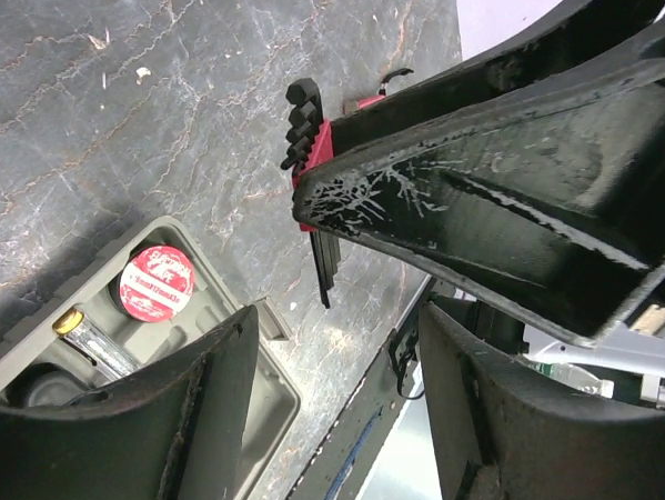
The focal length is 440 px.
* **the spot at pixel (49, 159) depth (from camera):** 0.206 meters
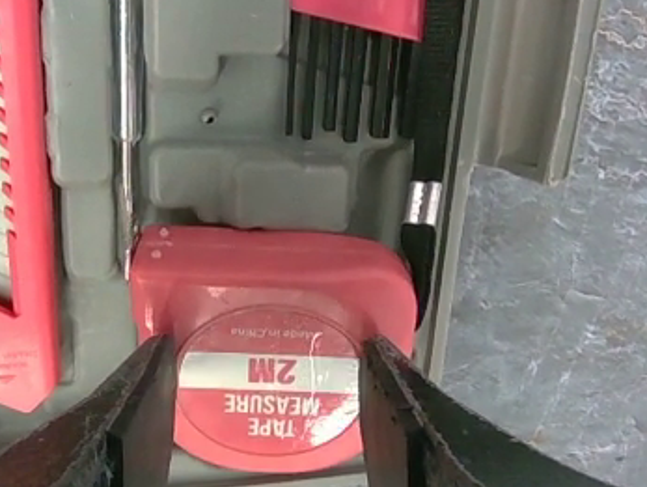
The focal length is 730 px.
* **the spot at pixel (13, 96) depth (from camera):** 0.135 meters
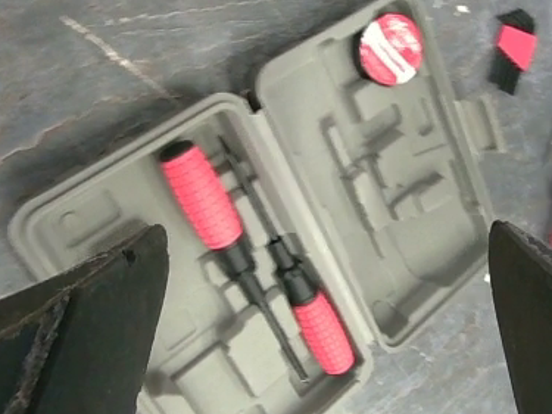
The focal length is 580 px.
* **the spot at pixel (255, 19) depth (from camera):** 0.310 meters
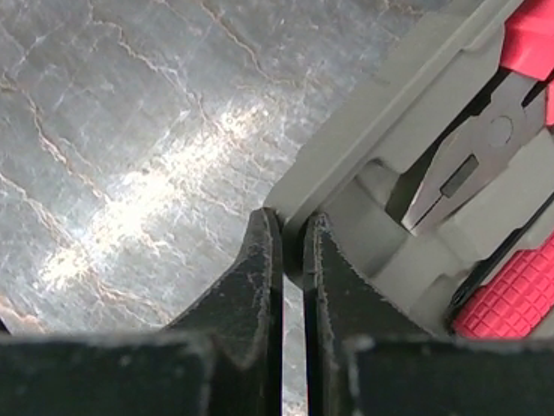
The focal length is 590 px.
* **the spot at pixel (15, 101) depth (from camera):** 0.270 meters
